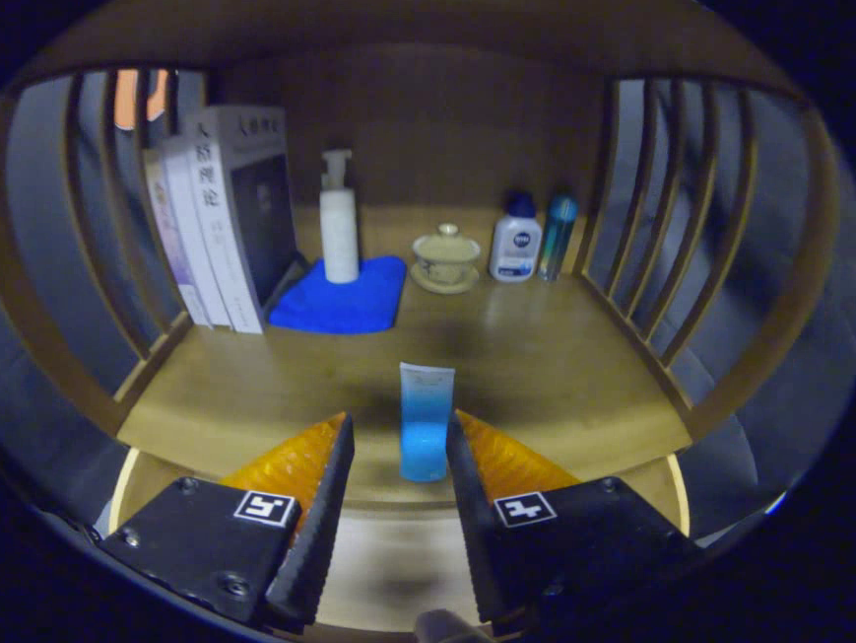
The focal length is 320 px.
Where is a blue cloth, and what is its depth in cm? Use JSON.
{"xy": [335, 309], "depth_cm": 33.3}
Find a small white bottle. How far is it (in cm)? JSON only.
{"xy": [514, 247], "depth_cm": 38.6}
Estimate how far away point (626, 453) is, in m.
0.17
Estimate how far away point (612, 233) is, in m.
0.34
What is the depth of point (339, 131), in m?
0.33
